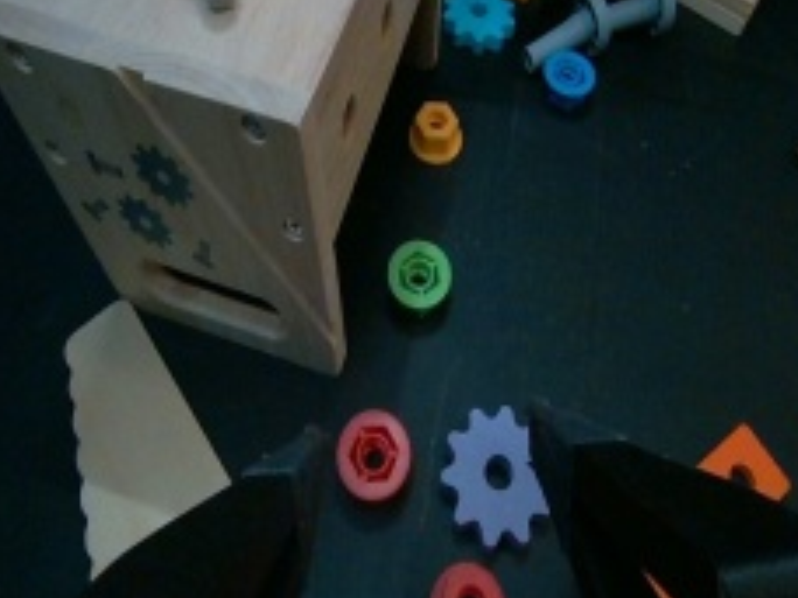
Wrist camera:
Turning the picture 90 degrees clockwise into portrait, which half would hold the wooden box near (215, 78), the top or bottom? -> Top.
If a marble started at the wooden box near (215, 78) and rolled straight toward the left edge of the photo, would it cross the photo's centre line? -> No.
